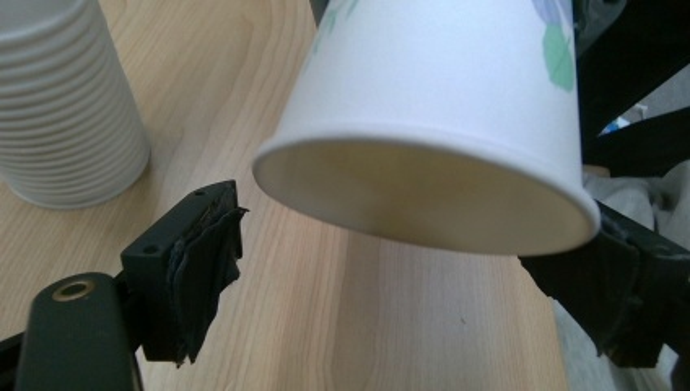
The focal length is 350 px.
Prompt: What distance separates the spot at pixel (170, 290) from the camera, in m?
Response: 0.065 metres

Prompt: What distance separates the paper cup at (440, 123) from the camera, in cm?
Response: 4.9 centimetres

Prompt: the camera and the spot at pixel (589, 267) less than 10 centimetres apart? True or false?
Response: true

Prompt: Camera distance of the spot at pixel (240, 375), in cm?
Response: 16.6 centimetres

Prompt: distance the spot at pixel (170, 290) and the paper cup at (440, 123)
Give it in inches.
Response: 2.2 inches

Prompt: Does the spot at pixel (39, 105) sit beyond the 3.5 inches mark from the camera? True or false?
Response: true

